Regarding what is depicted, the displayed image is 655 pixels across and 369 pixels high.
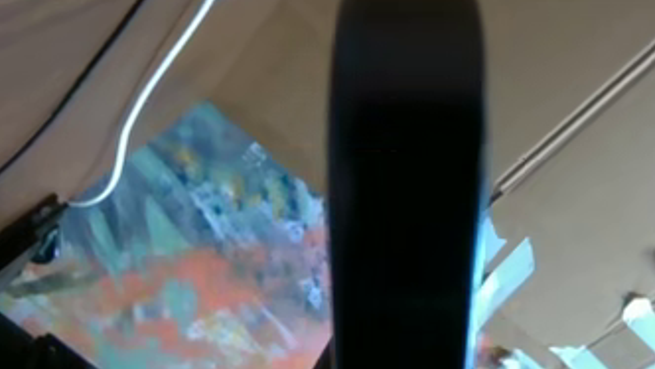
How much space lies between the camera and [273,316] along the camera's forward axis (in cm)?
123.5

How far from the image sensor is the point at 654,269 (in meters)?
0.956

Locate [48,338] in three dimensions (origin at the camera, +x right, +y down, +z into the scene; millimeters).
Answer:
(-220, 121, 549)

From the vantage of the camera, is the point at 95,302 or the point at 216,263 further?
the point at 95,302

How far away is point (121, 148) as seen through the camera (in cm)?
73.9

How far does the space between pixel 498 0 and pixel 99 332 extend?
105.6cm

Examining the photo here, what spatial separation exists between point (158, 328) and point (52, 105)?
3.113 ft

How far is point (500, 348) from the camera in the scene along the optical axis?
43.89 inches

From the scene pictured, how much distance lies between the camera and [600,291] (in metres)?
1.003

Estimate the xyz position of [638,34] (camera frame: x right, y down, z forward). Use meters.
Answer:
(0.414, -0.199, 0.801)

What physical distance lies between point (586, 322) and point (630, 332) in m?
0.071

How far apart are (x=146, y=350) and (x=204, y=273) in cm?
27.0

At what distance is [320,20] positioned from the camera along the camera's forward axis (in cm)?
91.6

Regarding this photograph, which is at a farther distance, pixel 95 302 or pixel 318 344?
pixel 95 302

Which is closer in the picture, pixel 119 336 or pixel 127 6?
pixel 127 6

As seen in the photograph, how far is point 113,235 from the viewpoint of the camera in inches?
49.81

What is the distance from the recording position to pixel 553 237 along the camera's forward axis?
98.1 centimetres
